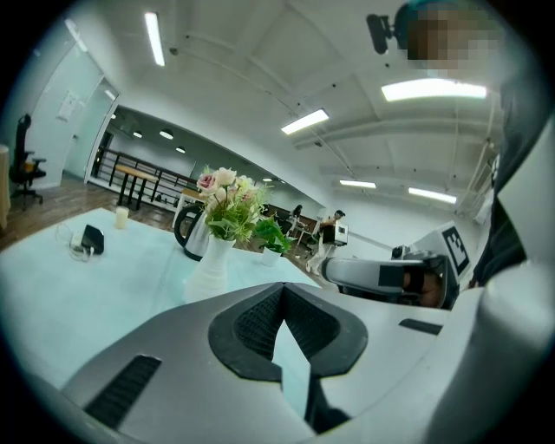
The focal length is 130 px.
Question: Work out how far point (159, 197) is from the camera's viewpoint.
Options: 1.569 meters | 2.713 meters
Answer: 2.713 meters

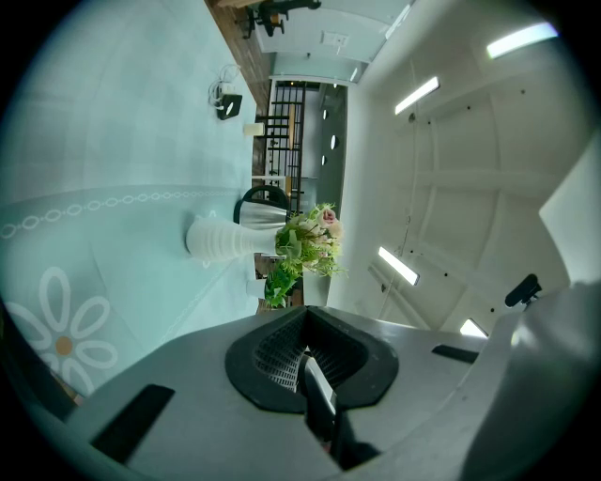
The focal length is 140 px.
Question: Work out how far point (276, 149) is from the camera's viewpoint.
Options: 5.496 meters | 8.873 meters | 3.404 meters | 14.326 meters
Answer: 3.404 meters

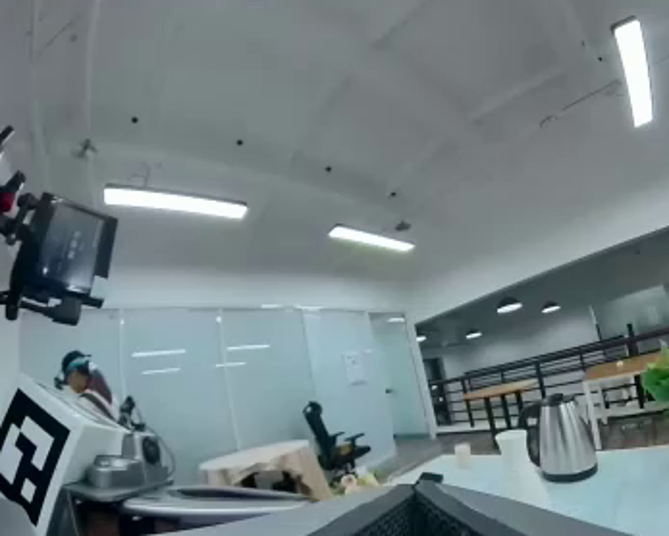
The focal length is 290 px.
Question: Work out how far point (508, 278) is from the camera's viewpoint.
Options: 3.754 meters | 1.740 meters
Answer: 3.754 meters

